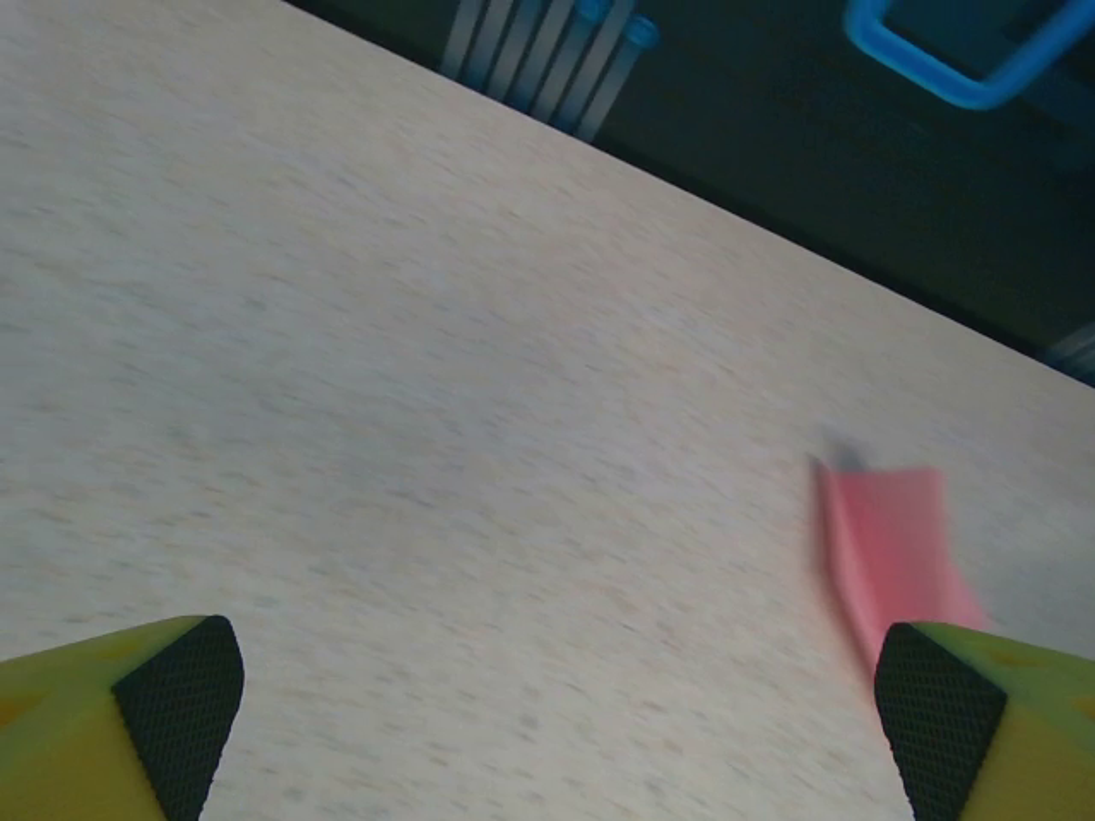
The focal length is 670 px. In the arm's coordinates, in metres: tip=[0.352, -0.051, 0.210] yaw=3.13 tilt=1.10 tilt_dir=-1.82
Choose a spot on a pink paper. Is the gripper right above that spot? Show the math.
Pink paper: pixel (892, 568)
Where the gripper would land: (331, 766)
Offset right in the picture ~ 0.310 m
Offset up in the picture ~ 0.119 m
Picture right, in the arm's axes = (cos(yaw), sin(yaw)) = (cos(3.13), sin(3.13)) = (-1.000, 0.012)
Picture up, in the arm's axes = (-sin(yaw), cos(yaw)) = (-0.012, -1.000)
Move = offset right * picture right + offset up * picture up = 0.310 * (-1.000, 0.012) + 0.119 * (-0.012, -1.000) = (-0.311, -0.115) m
New position = tip + move = (0.352, -0.051) + (-0.311, -0.115) = (0.041, -0.166) m
Length of the move = sqrt((-0.311)**2 + (-0.115)**2) = 0.332 m
Lined up (within 0.02 m)? 0.332 >= 0.02, so no
